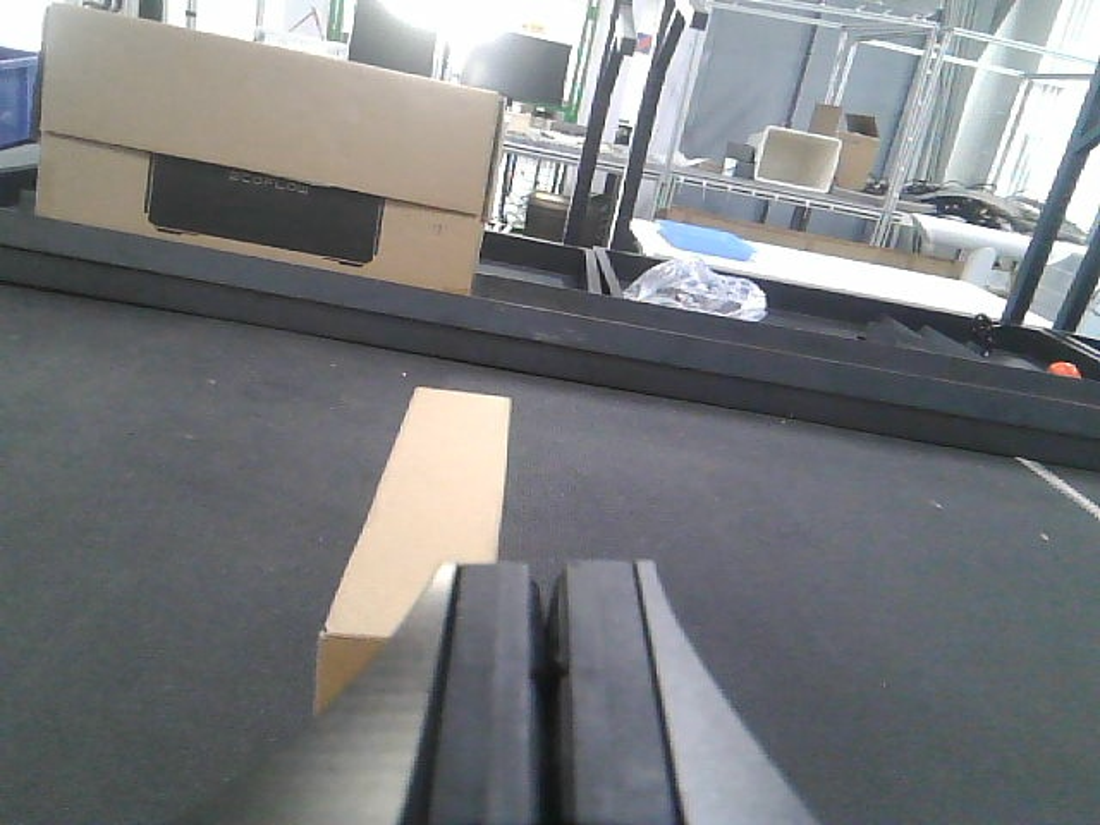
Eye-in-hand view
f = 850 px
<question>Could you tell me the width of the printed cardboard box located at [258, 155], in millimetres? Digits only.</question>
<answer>219</answer>
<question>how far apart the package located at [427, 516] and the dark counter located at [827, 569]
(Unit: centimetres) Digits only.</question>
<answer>43.9</answer>
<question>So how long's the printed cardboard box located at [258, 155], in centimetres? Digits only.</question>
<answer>46.3</answer>
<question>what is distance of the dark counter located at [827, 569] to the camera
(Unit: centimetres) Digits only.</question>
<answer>67.4</answer>
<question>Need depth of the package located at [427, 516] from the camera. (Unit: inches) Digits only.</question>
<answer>13.5</answer>
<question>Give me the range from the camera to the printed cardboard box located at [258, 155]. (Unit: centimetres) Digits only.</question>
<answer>91.1</answer>
